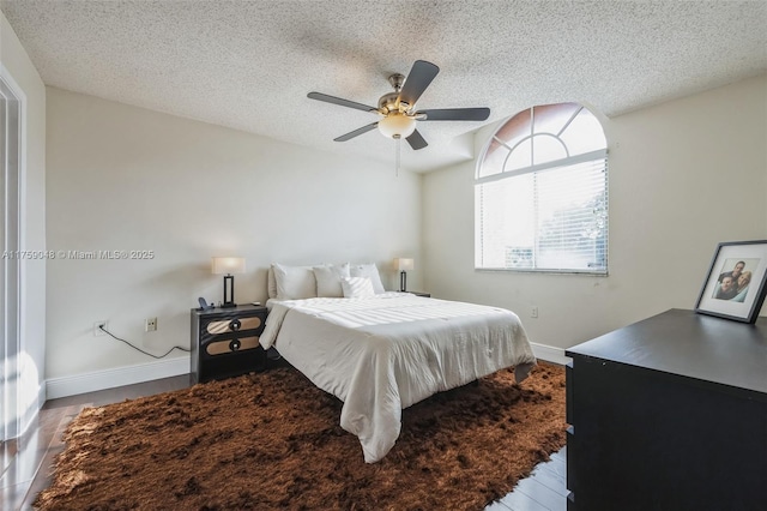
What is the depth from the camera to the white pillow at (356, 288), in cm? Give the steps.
Edges: (342, 288), (373, 286)
Physical size across the view ≈ 35.1 cm
Apparent size = sqrt((373 - 342)^2 + (288 - 286)^2) = 31 px
Focal length ≈ 320 px
Distance = focal length * physical size / apparent size = 320 * 35.1 / 31 = 362.3 cm
